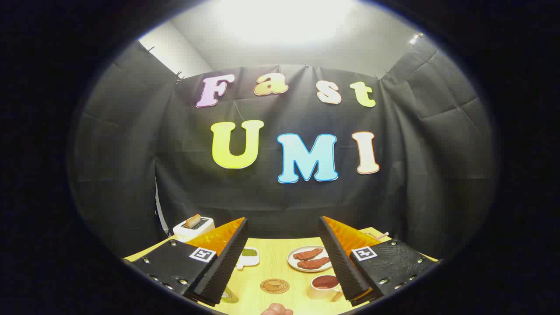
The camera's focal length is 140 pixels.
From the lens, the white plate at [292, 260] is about 18 inches away.
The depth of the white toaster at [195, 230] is 16 inches.
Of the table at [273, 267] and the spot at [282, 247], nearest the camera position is the table at [273, 267].
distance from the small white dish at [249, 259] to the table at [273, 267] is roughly 4 inches
